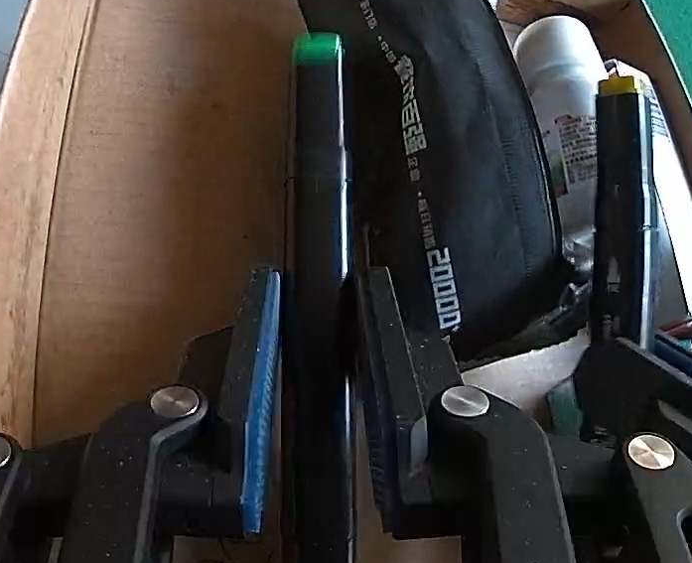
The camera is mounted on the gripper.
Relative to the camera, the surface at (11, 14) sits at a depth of 0.954m.
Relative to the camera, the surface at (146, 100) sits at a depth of 0.145m.
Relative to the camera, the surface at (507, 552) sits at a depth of 0.061m.
